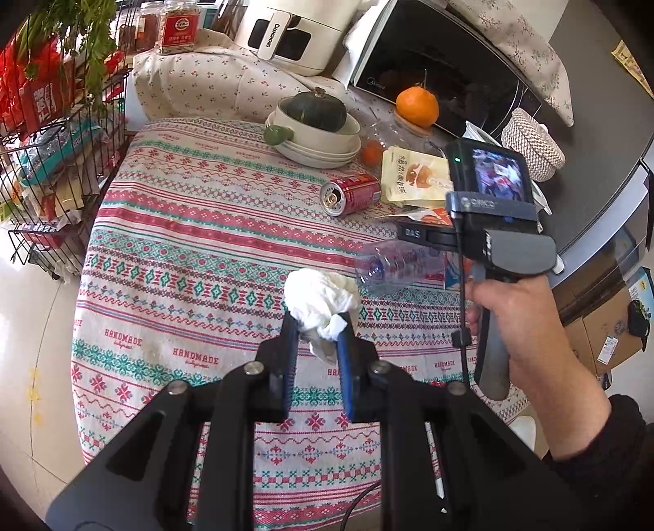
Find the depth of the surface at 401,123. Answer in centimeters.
about 37.7 centimetres
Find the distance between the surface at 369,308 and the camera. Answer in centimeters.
about 28.0 centimetres
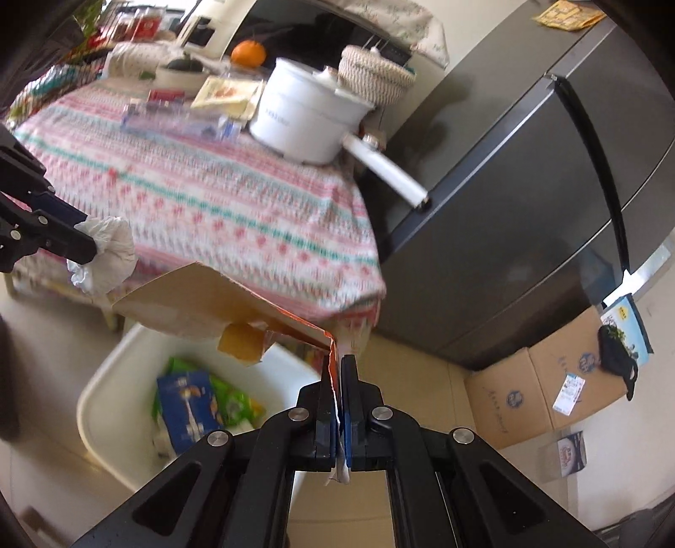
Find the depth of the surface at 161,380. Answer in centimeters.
about 30.6 centimetres
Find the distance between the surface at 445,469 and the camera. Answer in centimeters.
about 6.1 centimetres
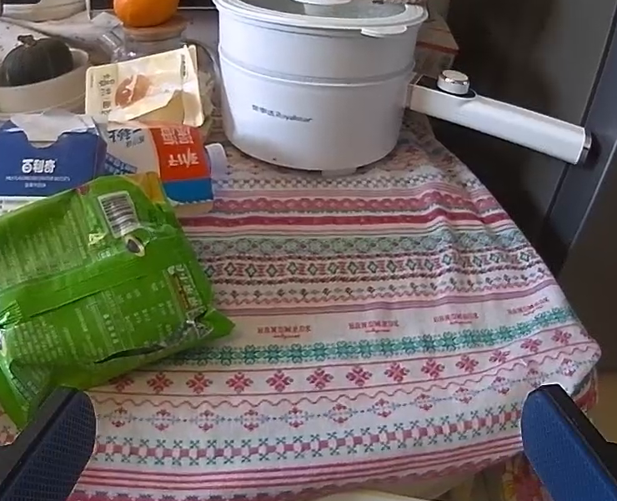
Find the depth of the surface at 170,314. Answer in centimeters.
about 34.3 centimetres
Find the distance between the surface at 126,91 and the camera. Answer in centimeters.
about 54.9 centimetres
